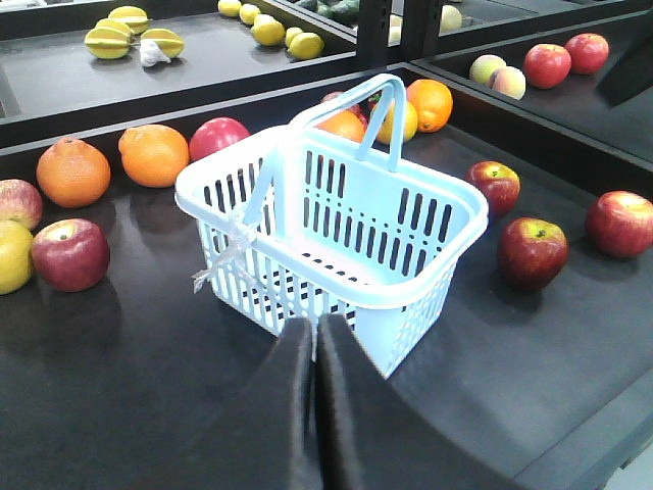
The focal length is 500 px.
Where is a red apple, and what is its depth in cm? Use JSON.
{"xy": [71, 254], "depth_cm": 55.2}
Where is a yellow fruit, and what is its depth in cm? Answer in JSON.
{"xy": [16, 270], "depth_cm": 56.2}
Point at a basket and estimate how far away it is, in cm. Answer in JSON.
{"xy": [318, 224], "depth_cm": 64.0}
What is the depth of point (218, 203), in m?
0.56
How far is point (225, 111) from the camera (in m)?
0.85
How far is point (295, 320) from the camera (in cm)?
11.0
